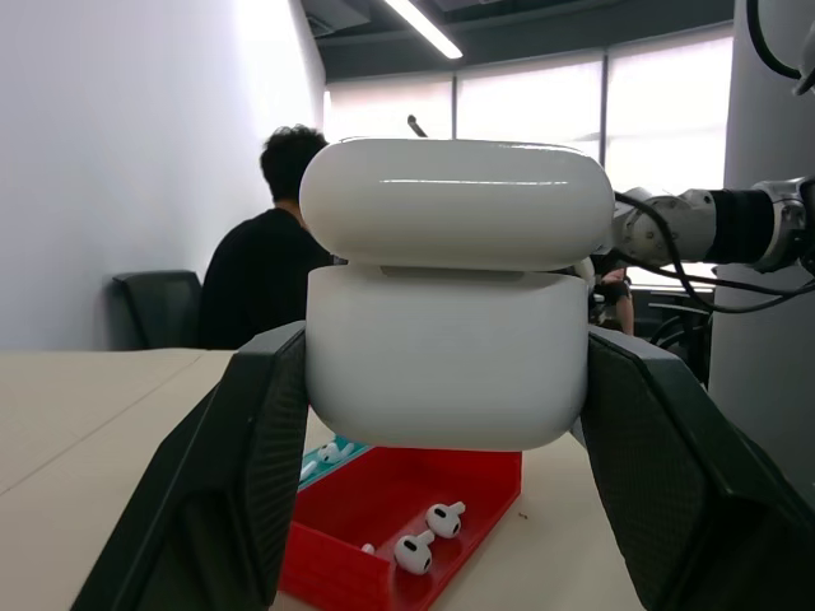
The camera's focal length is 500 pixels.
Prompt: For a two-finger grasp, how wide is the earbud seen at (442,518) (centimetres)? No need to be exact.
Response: About 2 centimetres

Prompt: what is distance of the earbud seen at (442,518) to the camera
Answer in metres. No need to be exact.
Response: About 0.27 metres

